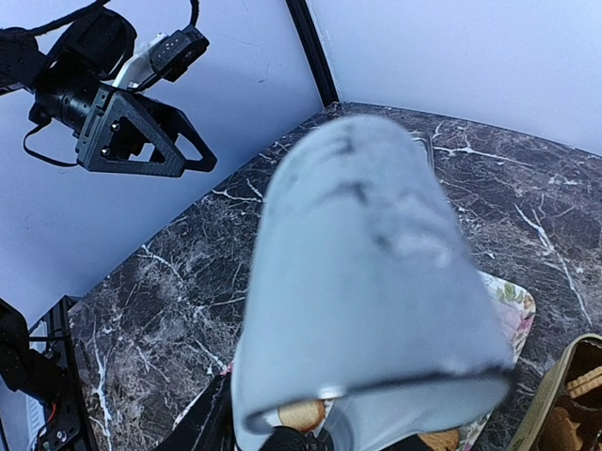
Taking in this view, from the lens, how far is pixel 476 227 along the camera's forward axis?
31.6cm

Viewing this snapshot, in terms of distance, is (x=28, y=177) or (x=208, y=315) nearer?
(x=208, y=315)

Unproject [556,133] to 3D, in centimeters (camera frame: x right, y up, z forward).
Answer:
(41.3, 14.5, 37.2)

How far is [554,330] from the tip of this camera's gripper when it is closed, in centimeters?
25.5

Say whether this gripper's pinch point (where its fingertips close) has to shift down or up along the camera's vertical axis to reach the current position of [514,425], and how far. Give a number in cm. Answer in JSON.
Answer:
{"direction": "down", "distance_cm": 9.8}

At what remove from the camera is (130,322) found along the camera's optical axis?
0.391 meters

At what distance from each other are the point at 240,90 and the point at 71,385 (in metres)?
0.588

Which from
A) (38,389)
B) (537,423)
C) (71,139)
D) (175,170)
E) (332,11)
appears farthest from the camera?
(332,11)

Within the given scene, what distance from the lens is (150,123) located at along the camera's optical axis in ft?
0.700

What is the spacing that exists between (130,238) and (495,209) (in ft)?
1.927

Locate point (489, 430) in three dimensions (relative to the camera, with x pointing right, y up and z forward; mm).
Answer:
(148, -153, 176)

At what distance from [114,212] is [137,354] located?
284mm

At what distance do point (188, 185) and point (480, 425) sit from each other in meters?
0.584

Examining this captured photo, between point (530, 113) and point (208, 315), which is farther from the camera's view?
point (530, 113)

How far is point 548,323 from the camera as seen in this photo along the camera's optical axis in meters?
0.212

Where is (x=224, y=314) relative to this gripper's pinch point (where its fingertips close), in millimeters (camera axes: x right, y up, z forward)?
(-78, -48, 260)

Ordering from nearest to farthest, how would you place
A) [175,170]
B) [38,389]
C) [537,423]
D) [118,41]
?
[537,423] → [175,170] → [118,41] → [38,389]

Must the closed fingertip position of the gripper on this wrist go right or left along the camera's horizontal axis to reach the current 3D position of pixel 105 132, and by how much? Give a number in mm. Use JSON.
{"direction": "left", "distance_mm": 140}

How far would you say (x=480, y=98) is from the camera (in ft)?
1.475

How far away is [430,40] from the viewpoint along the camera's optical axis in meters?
0.449

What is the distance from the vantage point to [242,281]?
383 mm

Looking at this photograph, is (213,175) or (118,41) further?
(213,175)

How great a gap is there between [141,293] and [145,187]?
210mm

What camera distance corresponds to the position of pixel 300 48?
0.645m

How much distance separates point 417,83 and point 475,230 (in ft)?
1.145

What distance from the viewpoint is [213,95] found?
56.6 centimetres

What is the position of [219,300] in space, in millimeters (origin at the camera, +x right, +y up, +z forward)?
(-87, -88, 371)
